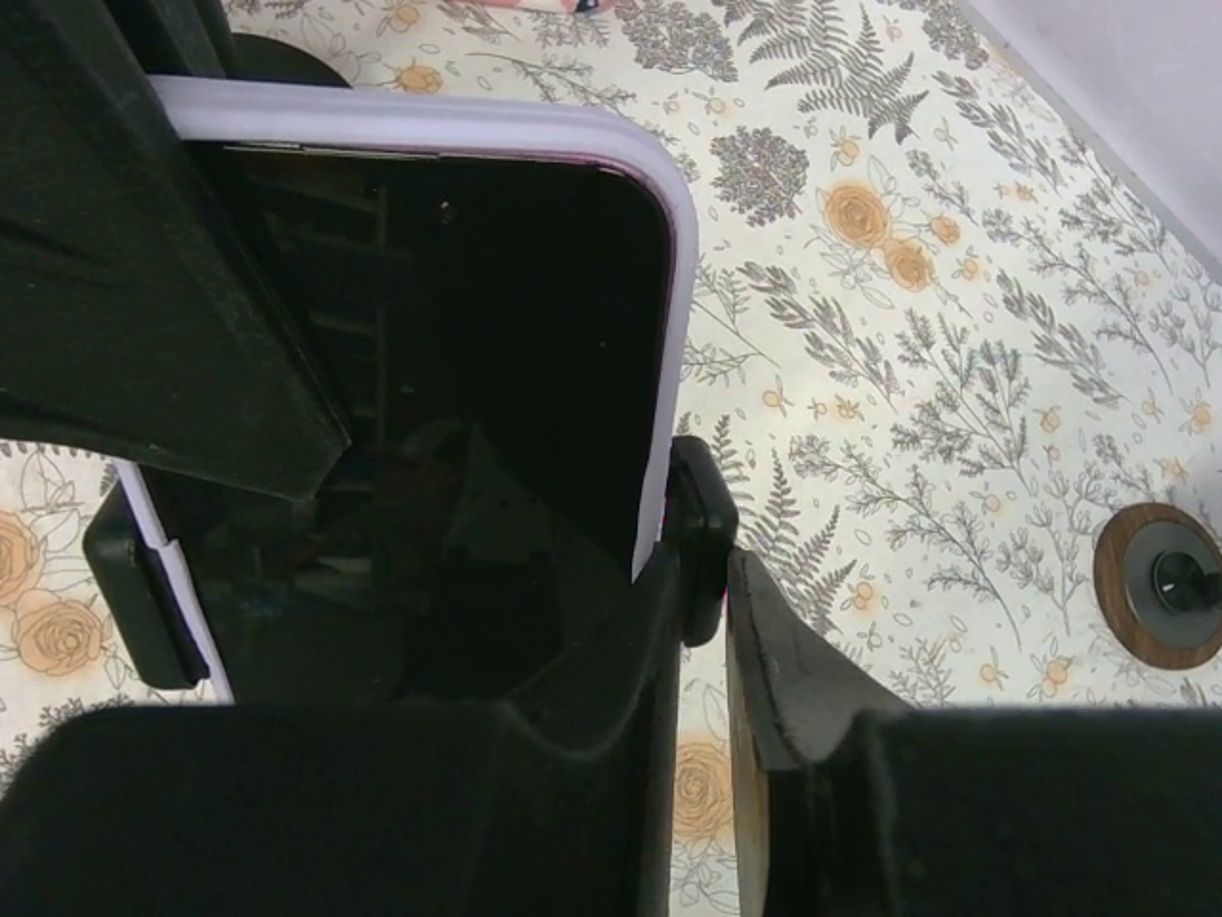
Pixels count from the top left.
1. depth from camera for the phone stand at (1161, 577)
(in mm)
Estimated at 456 mm.
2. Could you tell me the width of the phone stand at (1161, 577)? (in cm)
roughly 9.2 cm
